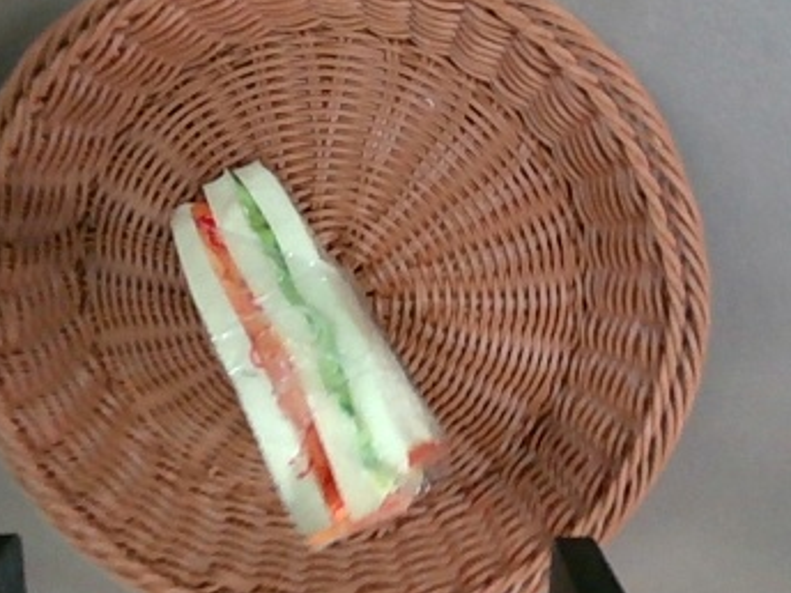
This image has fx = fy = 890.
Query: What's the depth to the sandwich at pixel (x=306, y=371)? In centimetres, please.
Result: 30.1 centimetres
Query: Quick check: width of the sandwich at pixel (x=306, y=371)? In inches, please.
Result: 2.0 inches
